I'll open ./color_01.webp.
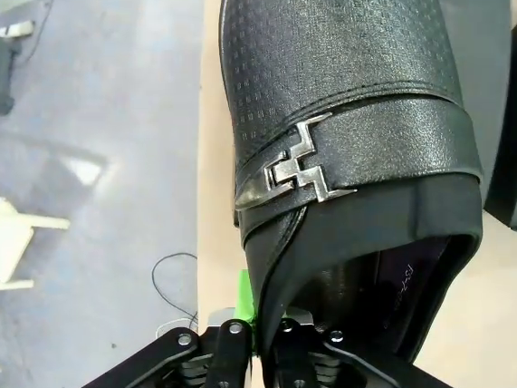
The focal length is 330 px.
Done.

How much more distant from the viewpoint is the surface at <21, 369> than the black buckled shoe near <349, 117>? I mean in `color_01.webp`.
Approx. 45.5 inches

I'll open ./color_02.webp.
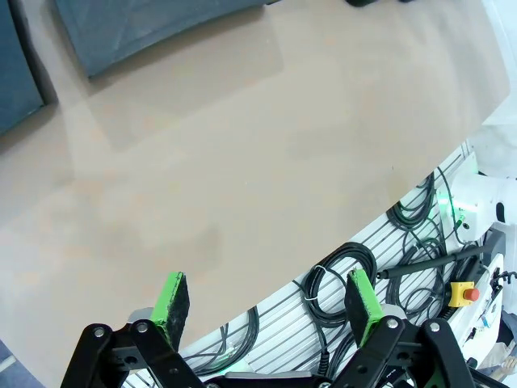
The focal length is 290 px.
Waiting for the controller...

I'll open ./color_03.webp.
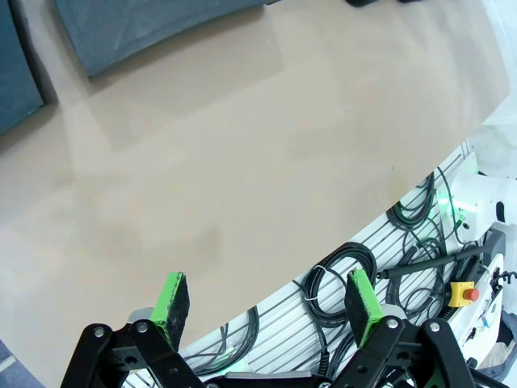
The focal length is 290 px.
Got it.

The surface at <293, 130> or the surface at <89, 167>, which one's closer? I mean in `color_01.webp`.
The surface at <293, 130>

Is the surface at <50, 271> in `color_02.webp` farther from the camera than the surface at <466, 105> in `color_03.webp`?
No

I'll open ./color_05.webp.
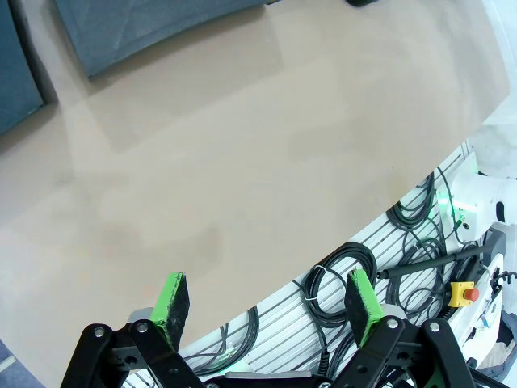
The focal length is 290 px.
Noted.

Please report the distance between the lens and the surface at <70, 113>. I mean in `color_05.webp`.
Approx. 9.8 inches

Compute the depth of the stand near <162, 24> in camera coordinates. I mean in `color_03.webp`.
Approx. 8.4 inches

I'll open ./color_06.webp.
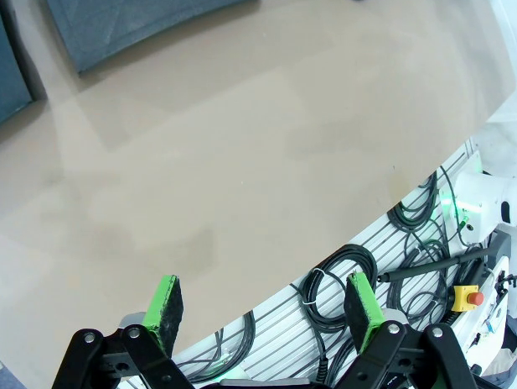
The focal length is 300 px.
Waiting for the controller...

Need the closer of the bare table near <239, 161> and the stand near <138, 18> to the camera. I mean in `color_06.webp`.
The stand

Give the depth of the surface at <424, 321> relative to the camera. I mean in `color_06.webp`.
Approx. 27.5 inches

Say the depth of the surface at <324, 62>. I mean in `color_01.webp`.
Approx. 3.3 inches

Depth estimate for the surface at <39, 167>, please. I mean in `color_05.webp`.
Approx. 9.6 inches

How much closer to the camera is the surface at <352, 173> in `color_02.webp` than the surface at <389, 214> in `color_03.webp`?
8.7 inches

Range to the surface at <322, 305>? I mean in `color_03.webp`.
Approx. 22.3 inches

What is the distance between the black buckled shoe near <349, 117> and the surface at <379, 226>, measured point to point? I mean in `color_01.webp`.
Approx. 1.2 inches

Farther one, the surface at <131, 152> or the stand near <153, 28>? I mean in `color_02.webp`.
The surface at <131, 152>

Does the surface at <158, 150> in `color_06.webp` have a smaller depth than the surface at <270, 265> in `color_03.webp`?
Yes

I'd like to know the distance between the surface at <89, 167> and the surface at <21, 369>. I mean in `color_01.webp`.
Approx. 48.1 inches

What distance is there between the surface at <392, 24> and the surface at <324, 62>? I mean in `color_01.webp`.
Approx. 1.0 inches

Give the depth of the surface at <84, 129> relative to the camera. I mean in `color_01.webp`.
Approx. 43.5 inches

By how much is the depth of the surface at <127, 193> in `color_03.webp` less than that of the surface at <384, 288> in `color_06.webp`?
13.2 inches

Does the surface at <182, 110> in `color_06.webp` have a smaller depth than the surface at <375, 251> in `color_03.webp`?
Yes

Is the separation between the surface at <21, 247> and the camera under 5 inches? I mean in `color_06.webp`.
No

